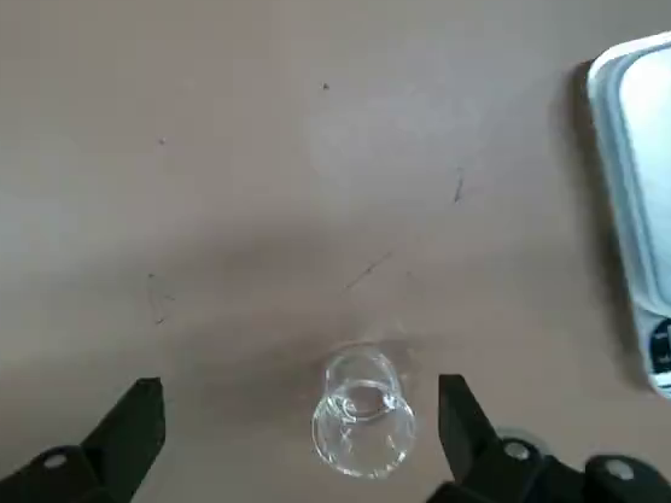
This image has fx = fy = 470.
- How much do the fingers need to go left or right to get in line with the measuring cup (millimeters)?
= 28 right
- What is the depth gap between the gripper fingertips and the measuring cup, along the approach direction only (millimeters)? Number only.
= 122
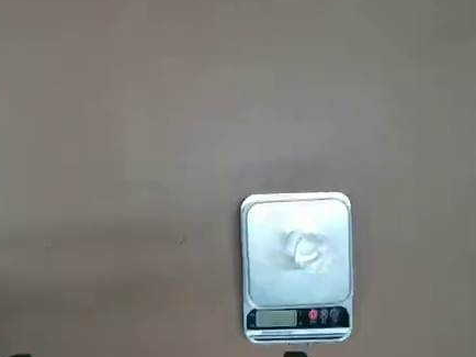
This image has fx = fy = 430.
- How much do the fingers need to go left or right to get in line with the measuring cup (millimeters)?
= 169 right
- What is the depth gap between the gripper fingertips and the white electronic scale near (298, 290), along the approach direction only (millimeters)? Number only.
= 398
